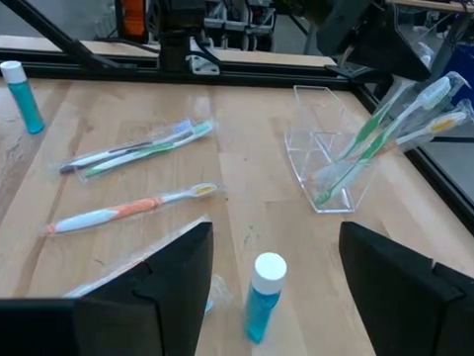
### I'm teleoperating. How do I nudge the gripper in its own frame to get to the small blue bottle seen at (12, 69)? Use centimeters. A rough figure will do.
Left: 29 cm, up: 5 cm and forward: 31 cm

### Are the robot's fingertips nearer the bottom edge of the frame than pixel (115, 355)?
No

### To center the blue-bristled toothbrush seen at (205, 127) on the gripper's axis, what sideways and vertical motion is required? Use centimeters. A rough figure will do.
Left: 7 cm and down: 4 cm

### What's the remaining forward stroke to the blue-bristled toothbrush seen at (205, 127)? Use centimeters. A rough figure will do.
About 37 cm

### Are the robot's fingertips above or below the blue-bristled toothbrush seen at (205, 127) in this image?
Below

